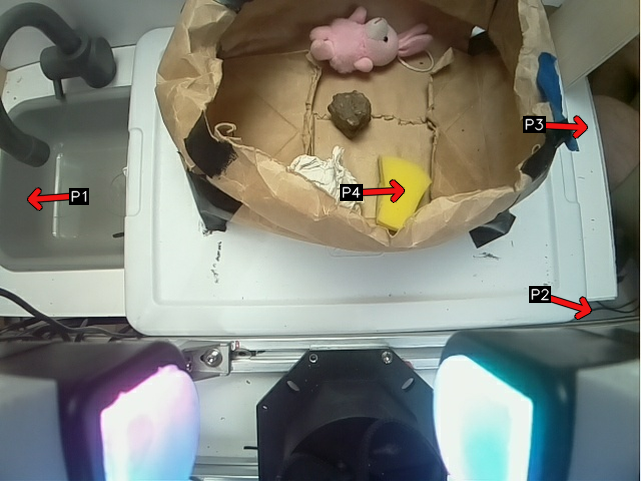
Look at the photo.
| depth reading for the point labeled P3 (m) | 0.295 |
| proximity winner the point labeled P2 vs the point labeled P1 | point labeled P2 |
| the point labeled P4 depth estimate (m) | 0.258 |
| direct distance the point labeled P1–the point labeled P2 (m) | 0.588 |
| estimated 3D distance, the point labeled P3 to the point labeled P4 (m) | 0.212 |
